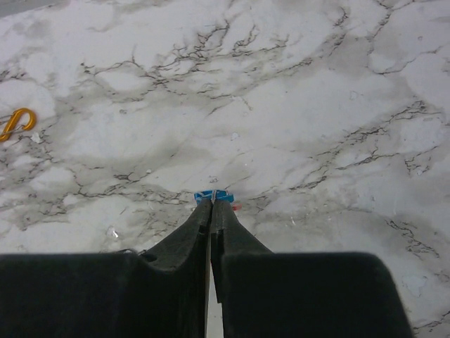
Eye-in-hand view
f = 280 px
Question: How far in the gripper's pointing direction does the orange carabiner at pixel column 17, row 114 lie beyond the fingertips in inches?
Answer: roughly 5.3 in

Question: What lateral offset do the fingertips have to make up to be aligned with the orange carabiner at pixel column 17, row 114 in inches?
Answer: 7.7 in left

